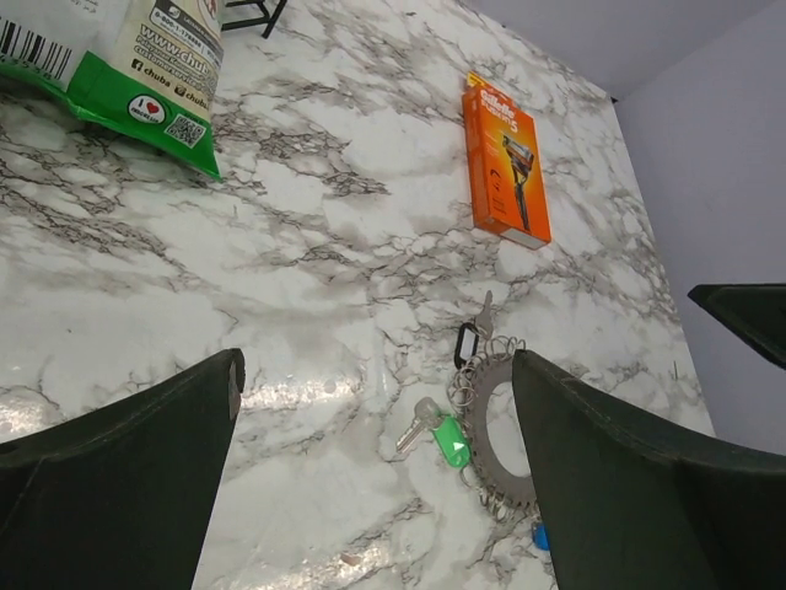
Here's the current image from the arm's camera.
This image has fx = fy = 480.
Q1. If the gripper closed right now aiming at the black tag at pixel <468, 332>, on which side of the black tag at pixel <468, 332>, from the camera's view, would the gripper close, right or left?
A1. left

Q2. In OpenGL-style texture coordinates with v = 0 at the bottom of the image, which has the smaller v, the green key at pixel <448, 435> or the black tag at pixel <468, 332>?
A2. the green key

